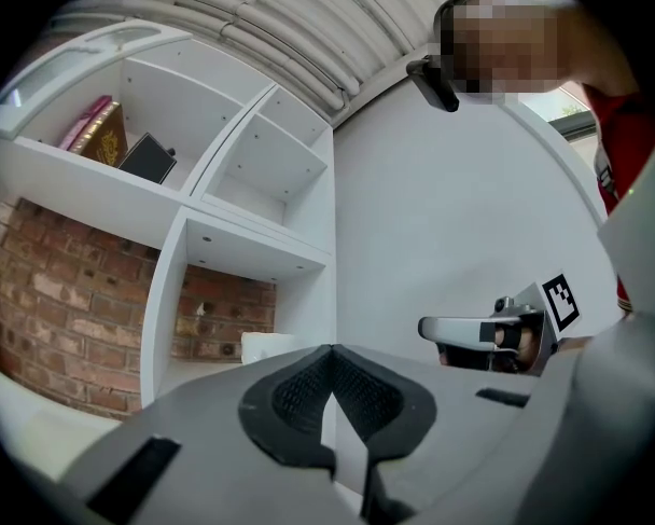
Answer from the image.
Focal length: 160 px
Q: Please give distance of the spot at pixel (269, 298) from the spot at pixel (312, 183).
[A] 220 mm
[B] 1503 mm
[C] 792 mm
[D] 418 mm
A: [D] 418 mm
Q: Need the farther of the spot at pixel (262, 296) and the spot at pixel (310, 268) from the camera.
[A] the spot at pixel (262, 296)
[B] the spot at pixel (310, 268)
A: [A] the spot at pixel (262, 296)
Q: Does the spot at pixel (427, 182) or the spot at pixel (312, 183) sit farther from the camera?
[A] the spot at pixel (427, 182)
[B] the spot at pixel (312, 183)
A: [A] the spot at pixel (427, 182)
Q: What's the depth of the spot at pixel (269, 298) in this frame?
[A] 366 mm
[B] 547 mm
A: [B] 547 mm
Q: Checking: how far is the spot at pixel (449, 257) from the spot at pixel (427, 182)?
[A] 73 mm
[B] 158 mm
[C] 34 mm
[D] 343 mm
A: [D] 343 mm
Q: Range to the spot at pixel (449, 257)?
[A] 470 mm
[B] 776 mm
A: [A] 470 mm
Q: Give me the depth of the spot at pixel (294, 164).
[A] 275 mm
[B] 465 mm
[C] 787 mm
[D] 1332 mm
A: [B] 465 mm
